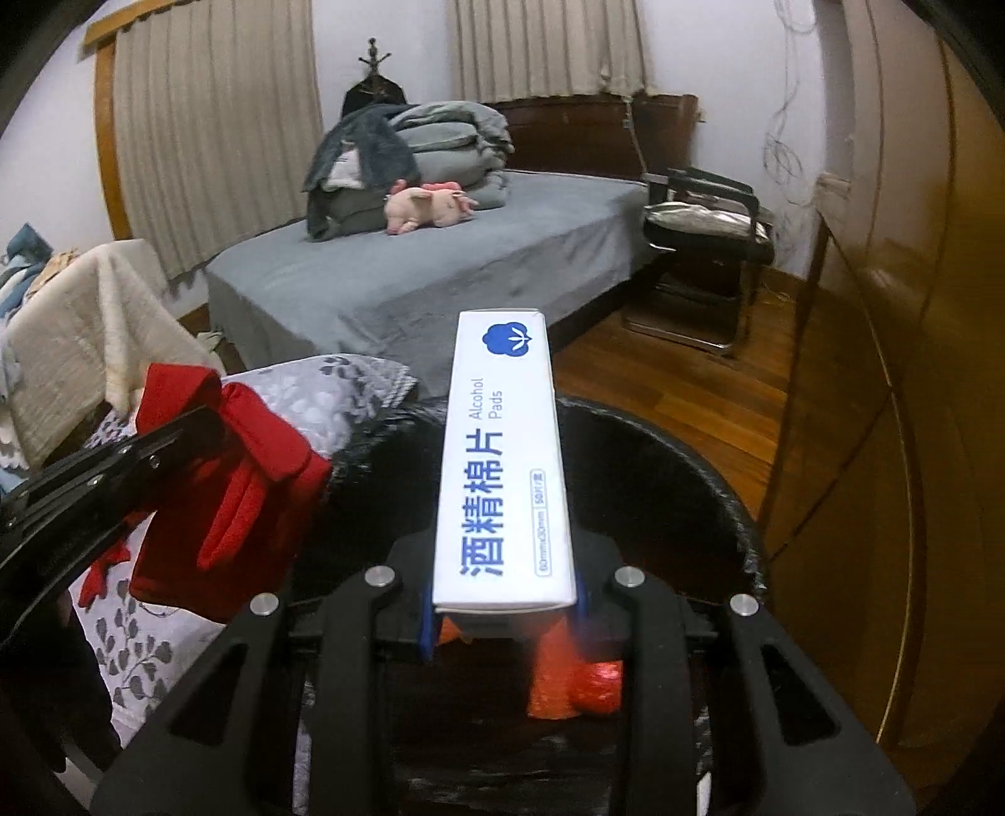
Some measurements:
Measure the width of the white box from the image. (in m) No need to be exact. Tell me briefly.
About 0.03 metres across.

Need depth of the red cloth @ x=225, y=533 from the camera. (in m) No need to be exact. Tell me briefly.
The depth is 0.11 metres.

